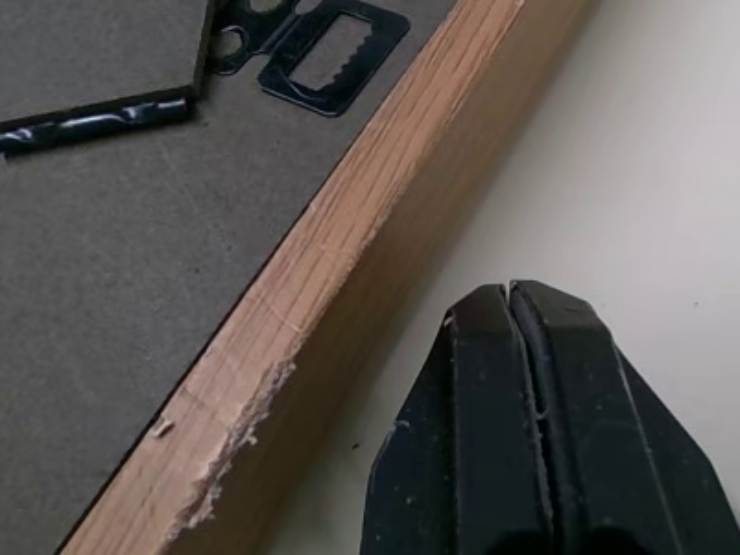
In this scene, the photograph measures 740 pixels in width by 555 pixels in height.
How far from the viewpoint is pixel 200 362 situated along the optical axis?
82 millimetres

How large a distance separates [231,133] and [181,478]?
5.1cm

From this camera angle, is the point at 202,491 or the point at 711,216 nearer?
the point at 202,491

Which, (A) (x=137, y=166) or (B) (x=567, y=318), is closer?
(B) (x=567, y=318)

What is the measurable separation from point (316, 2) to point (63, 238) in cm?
5.3

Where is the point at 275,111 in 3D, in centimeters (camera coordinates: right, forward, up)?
(-1.4, 10.7, 2.4)

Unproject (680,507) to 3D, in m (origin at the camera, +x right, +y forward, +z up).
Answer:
(0.026, 0.060, -0.019)

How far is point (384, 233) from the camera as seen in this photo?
9.0 centimetres

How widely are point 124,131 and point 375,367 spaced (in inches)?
2.01

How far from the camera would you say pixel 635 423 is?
0.06 m

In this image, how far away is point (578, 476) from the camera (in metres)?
0.06

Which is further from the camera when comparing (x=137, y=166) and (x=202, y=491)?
(x=137, y=166)

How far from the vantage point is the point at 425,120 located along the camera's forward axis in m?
0.10

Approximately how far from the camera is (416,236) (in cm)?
10.1

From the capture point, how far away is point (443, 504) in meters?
0.06

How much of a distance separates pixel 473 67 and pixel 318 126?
23mm

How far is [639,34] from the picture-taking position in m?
0.14

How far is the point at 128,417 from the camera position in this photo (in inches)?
3.35

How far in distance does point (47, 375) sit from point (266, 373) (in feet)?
0.09

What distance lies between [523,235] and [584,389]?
57 mm

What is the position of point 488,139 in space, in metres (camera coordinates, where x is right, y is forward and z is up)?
(0.018, 0.110, 0.021)
